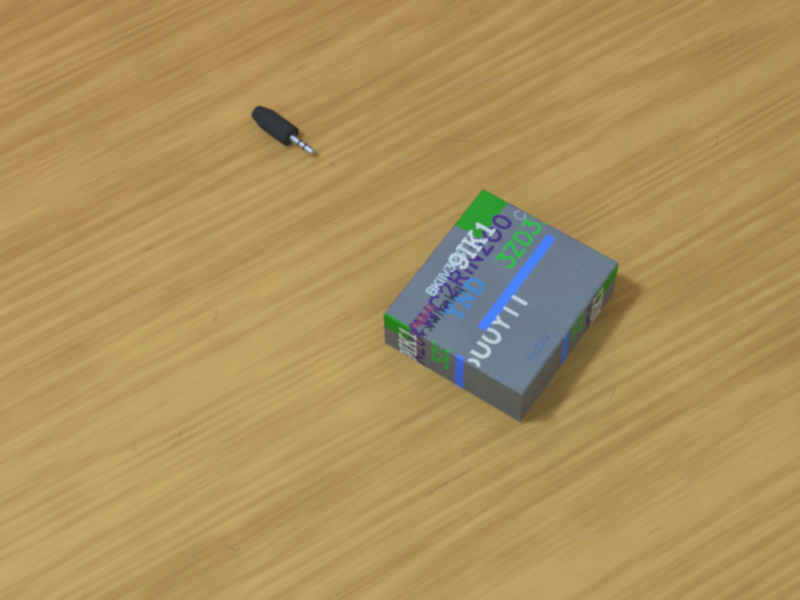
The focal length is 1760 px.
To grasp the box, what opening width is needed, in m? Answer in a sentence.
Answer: Width-wise, the box comes in at 0.074 meters.
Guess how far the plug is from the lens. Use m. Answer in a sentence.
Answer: The distance between the camera and the plug comes out to 0.828 meters.
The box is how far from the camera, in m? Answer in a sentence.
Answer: From the viewpoint of this photo, the box is 0.757 meters away.
